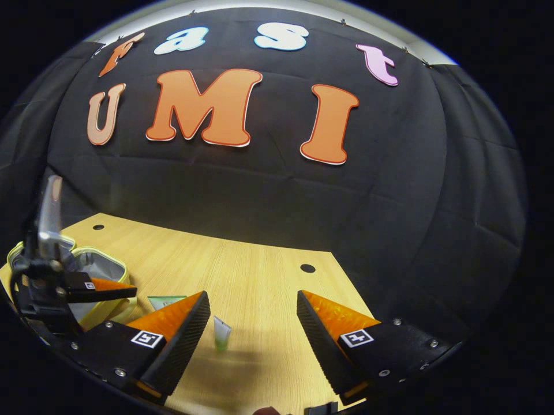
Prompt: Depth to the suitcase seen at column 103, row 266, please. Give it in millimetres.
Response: 293 mm

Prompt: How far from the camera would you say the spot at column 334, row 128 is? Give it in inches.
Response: 20.2 in

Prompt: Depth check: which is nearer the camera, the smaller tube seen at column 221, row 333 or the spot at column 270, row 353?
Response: the smaller tube seen at column 221, row 333

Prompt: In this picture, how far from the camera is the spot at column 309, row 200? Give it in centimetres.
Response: 60.6 cm

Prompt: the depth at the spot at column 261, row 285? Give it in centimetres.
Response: 45.6 cm

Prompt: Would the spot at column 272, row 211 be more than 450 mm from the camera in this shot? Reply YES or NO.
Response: YES

